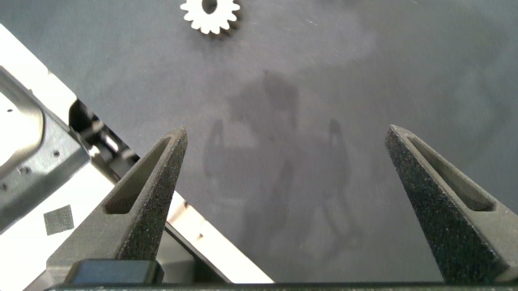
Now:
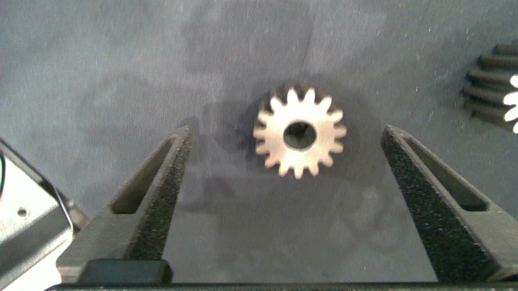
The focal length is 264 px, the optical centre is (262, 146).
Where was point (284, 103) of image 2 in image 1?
out of view
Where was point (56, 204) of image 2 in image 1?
[79, 147]
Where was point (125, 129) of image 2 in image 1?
[114, 42]
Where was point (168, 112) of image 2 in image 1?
[138, 25]
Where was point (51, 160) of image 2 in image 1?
[71, 74]
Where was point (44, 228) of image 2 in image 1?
[71, 164]
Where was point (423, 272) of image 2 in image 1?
[345, 121]
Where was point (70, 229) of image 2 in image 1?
[89, 160]
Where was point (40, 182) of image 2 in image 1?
[68, 131]
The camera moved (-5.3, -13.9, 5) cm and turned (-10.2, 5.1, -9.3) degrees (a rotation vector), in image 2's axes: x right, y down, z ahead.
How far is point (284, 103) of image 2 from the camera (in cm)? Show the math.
Same point in image 1: out of view, so can't triangulate
Depth by eye: about 12.1 cm
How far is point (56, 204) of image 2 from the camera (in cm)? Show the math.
Same point in image 1: (79, 147)
Lens distortion: small
Without the rotation = (79, 147) rotated by (10.2, -5.1, 9.3) degrees = (43, 63)
Shift in y = 63 - 204 = -141 px
Pixels from centre = 63 - 146 = -83 px
Depth = (focal length * move down - pixels from centre * move ahead) / shift = (264 * (-13.9) - (-83) * 5) / (-141) = (-3669.6 - (-415)) / (-141) = -3254.6 / (-141) = 23.1 cm
